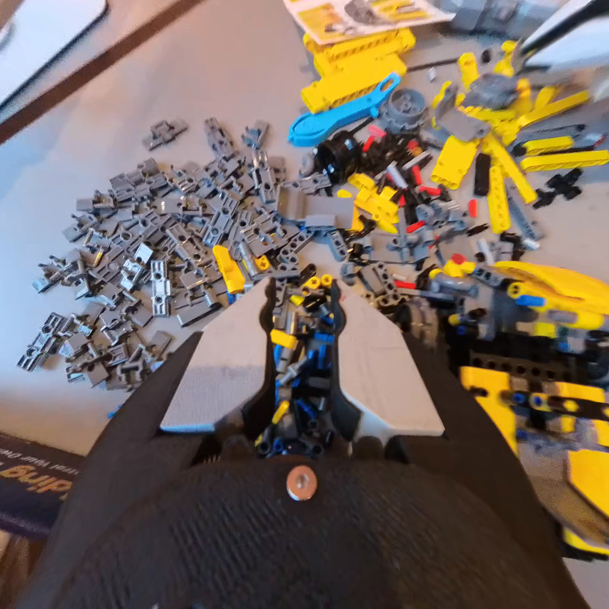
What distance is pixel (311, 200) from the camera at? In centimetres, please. About 19.0 cm.
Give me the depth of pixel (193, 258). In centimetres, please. About 18.0 cm.
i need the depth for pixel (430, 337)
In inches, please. About 5.5 in.
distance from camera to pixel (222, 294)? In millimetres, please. About 180 mm.
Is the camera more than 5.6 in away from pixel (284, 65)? Yes.
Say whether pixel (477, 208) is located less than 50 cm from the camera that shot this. Yes.
